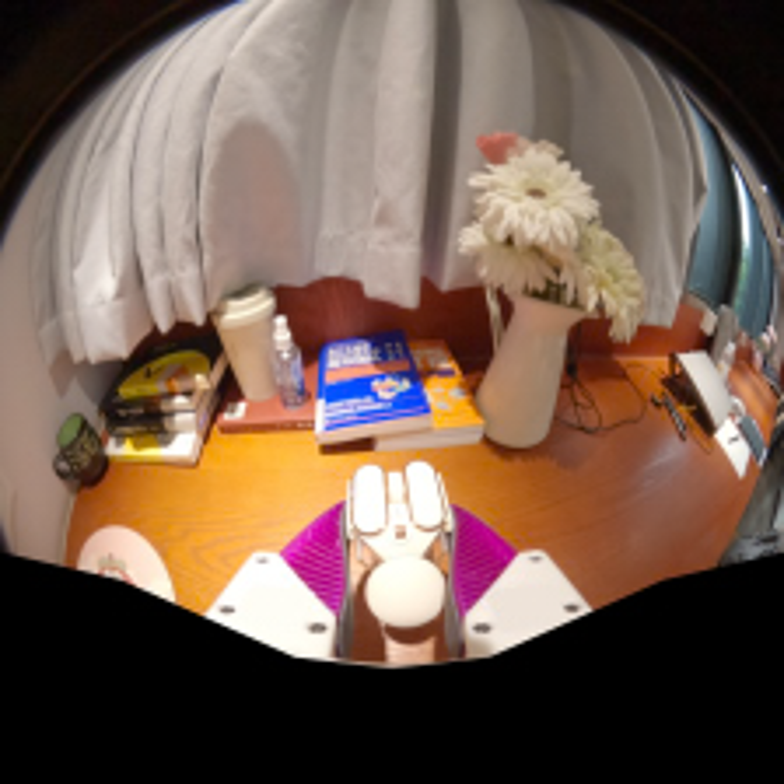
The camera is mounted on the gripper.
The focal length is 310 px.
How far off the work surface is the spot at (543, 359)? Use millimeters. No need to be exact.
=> 139 millimetres
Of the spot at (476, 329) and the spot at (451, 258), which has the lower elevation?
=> the spot at (476, 329)
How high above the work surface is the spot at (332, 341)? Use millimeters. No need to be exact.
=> 52 millimetres
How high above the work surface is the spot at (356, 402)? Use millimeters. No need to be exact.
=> 53 millimetres
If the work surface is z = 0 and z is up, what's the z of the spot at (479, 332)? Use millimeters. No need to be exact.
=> 55 millimetres
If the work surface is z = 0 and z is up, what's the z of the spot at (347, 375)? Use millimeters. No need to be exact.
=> 52 millimetres
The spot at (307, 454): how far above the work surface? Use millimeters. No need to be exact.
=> 0 millimetres
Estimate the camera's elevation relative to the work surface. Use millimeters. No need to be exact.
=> 320 millimetres
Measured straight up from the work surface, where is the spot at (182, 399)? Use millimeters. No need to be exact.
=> 74 millimetres
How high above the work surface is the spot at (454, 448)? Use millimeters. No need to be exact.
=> 0 millimetres
